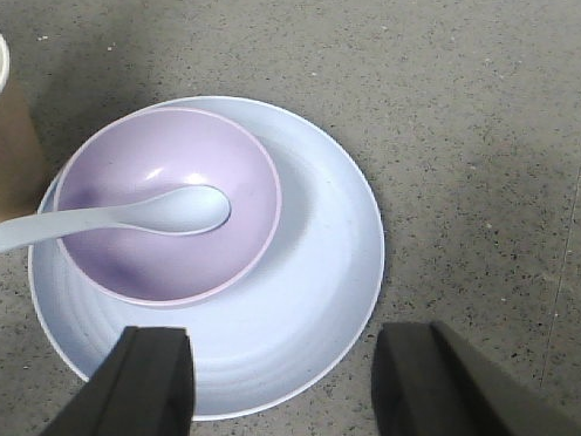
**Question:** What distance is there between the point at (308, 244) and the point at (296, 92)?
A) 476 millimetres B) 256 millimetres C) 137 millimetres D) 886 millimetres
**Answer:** C

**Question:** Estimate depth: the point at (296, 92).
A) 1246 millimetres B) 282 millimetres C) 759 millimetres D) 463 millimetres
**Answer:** D

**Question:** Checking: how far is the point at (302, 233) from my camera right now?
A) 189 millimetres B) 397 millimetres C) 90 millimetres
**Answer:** B

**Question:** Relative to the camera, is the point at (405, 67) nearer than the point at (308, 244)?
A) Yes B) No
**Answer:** B

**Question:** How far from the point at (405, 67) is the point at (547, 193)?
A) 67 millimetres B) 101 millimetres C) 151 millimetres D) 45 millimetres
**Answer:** C

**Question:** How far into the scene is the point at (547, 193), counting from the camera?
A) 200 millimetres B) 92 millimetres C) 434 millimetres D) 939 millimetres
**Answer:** C

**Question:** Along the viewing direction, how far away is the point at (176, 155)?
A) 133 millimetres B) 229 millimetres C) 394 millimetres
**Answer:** C

